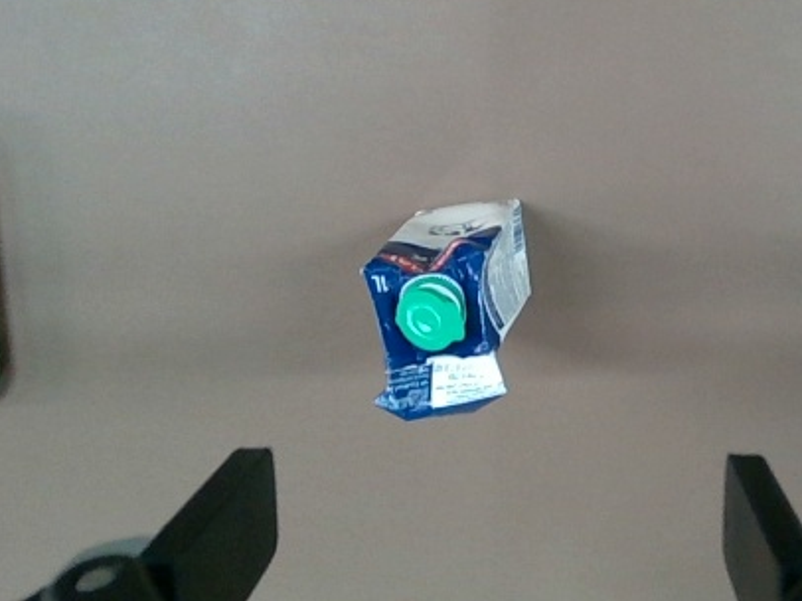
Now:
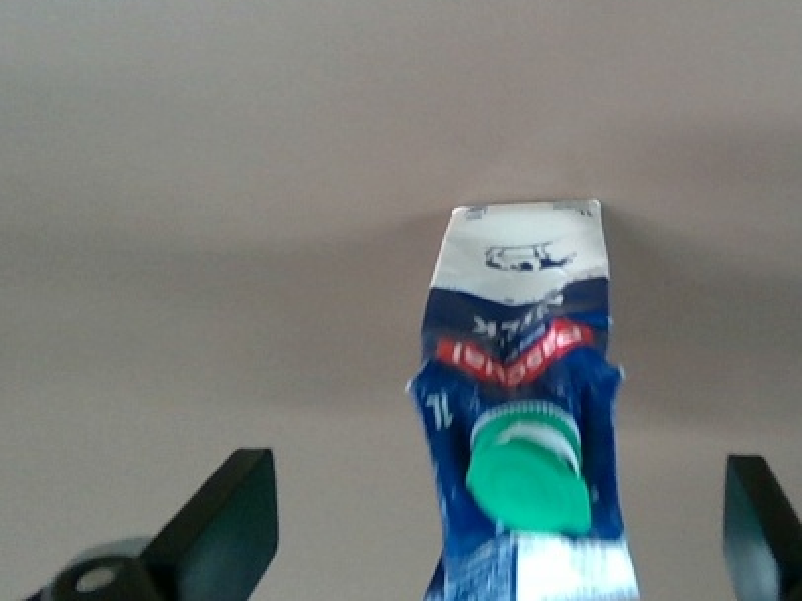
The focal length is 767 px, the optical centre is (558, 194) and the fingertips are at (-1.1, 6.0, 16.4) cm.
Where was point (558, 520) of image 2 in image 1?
[449, 339]
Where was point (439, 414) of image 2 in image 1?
[379, 284]
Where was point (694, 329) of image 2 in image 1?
[597, 292]
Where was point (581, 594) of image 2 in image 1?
[470, 391]
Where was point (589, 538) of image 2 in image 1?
[470, 354]
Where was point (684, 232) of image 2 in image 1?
[584, 219]
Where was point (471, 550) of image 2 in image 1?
[402, 365]
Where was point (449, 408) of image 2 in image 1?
[385, 282]
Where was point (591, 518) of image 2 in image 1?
[465, 333]
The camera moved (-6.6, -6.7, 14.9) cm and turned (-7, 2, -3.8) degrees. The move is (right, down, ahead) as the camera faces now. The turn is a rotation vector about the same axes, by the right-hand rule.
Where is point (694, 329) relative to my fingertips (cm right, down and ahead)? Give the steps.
In image 1: (597, 292)
Lens distortion: small
Corrected for the turn = (597, 292) rotated by (7, -2, 3.8) degrees = (567, 199)
Parallax in y = 199 − 329 = -130 px
Pixels from centre = 199 − 194 = 5 px
Depth = (focal length × move down − pixels from centre × move ahead) ÷ parallax = (767 × (-6.7) − 5 × 14.9) ÷ (-130) = (-5138.9 − 74.5) ÷ (-130) = -5213.4 ÷ (-130) = 40.1 cm
Right of the camera = (x − centre x) × depth ÷ focal length = (694 − 558) × 40.1 ÷ 767 = 7.1 cm
Down from the camera = (y − centre y) × depth ÷ focal length = (329 − 194) × 40.1 ÷ 767 = 7.1 cm
From the fingertips = (right, down, depth) − fingertips = (7.1, 7.1, 40.1) − (-1.1, 6.0, 16.4) = (8.2, 1.1, 23.7) cm
Would closing now pinch that exact spot? no
